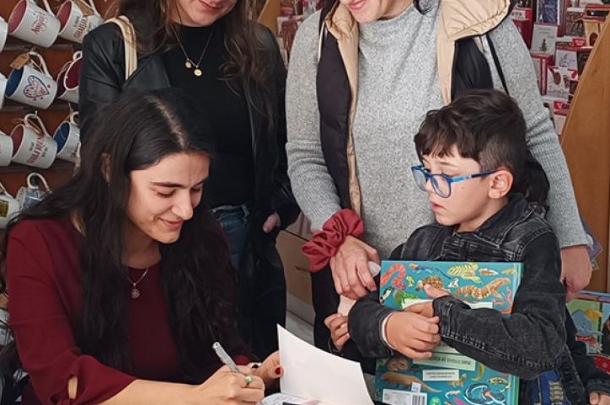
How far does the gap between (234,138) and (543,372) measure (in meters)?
0.94

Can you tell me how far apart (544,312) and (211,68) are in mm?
986

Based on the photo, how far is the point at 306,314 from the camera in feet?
16.4

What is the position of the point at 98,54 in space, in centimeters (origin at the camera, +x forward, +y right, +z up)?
(247, -44, 32)

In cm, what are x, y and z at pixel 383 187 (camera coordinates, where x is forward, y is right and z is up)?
(224, 15, 3)

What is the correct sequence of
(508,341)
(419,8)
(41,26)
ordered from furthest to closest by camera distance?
(41,26)
(419,8)
(508,341)

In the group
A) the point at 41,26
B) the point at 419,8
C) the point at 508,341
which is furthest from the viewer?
the point at 41,26

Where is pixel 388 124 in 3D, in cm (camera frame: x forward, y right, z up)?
(220, 16, 15)

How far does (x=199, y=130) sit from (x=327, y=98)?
1.13 feet

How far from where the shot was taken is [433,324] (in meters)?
1.86

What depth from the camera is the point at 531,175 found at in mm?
2170

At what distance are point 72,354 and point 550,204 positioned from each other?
96 centimetres

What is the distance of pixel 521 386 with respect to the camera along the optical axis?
2038mm

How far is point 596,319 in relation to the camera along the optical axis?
3.30m

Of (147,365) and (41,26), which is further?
(41,26)

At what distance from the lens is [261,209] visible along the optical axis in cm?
261

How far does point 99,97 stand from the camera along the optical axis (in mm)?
2485

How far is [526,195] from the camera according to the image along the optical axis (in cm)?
216

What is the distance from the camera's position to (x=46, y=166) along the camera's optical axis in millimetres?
3225

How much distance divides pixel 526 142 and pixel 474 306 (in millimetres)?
400

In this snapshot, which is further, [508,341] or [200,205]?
[200,205]

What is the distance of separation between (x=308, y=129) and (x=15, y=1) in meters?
1.19
